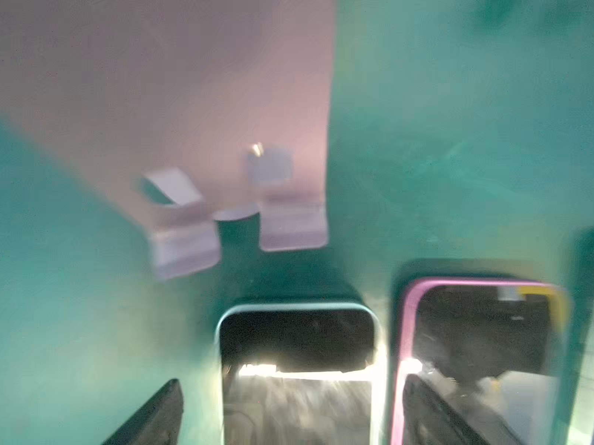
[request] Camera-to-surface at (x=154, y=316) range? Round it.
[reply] 11 centimetres
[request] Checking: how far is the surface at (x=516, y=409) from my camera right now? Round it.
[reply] 13 centimetres
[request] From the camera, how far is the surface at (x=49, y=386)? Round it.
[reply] 11 centimetres
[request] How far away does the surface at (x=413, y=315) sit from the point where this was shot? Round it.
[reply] 12 centimetres
